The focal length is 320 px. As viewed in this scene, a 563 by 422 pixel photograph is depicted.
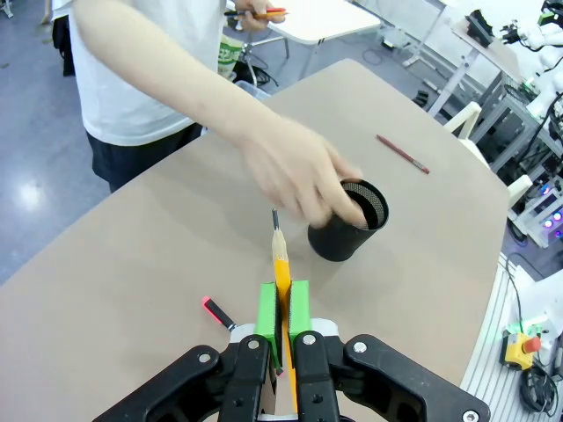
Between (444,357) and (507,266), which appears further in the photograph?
(507,266)

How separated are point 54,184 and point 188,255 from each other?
1.44 metres

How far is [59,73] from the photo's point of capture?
5.690 feet

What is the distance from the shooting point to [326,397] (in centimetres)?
7.9

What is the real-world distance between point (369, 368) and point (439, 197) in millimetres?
616

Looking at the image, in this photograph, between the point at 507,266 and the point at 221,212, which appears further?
the point at 507,266

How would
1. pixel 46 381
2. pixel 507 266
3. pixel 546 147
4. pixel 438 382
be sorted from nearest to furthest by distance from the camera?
pixel 438 382 < pixel 46 381 < pixel 507 266 < pixel 546 147

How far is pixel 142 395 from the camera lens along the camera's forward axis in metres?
0.08

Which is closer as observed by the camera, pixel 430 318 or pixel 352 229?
pixel 352 229

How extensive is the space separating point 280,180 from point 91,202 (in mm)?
1402

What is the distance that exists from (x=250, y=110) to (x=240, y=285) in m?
0.22

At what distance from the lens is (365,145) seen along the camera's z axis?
633 mm

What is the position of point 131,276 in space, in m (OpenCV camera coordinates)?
(-0.199, 0.075, 0.376)

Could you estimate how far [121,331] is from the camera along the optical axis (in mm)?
337

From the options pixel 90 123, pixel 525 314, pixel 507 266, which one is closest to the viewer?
pixel 90 123

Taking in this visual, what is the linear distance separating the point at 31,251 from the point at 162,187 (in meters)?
1.24

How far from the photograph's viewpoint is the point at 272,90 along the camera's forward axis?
214.0 cm

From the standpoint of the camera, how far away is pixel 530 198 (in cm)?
219.4

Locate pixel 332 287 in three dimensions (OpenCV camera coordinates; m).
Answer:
(0.068, 0.099, 0.450)

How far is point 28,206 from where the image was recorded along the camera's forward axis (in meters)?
1.25

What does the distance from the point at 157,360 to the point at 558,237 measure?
11.783ft

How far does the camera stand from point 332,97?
2.265 ft

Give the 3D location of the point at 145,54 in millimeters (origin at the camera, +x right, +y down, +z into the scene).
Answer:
(-158, -185, 304)
